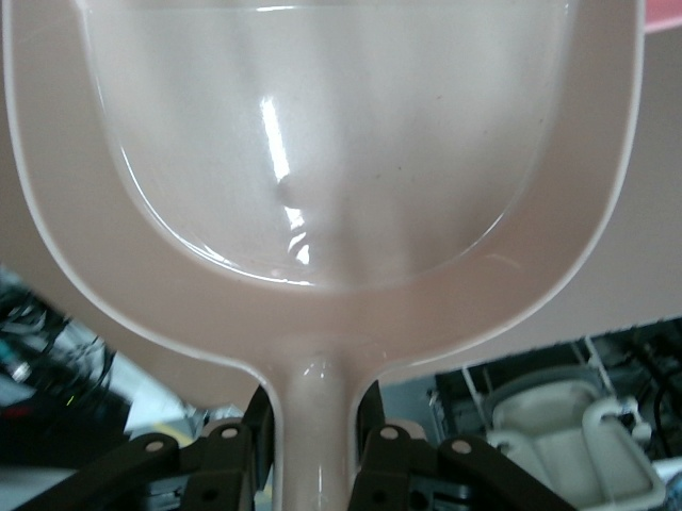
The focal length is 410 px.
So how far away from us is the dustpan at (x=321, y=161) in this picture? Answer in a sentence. In camera coordinates, the dustpan at (x=321, y=161) has a depth of 0.214 m.
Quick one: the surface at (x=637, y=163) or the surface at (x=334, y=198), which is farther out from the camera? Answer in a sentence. Of the surface at (x=334, y=198) and the surface at (x=637, y=163), the more distant from the viewpoint is the surface at (x=637, y=163).
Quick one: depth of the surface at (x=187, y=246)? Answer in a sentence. The distance from the camera to the surface at (x=187, y=246) comes out to 0.208 m.
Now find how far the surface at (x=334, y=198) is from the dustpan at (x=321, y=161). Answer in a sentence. The distance from the dustpan at (x=321, y=161) to the surface at (x=334, y=198) is 0.020 m.
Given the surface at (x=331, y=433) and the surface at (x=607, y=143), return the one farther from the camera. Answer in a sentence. Depth comparison of the surface at (x=331, y=433) and the surface at (x=607, y=143): the farther is the surface at (x=607, y=143).
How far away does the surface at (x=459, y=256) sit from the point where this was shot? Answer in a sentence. The range from the camera to the surface at (x=459, y=256) is 0.211 m.
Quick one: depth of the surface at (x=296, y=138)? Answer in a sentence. Relative to the camera, the surface at (x=296, y=138) sits at a depth of 0.211 m.
